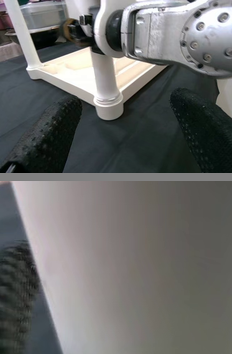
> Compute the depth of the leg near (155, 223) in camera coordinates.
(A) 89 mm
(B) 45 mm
(B)
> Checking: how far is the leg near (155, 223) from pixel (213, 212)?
9 mm
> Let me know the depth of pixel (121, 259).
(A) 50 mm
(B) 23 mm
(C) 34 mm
(A)
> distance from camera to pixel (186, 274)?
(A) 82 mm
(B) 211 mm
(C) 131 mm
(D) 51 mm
(D)
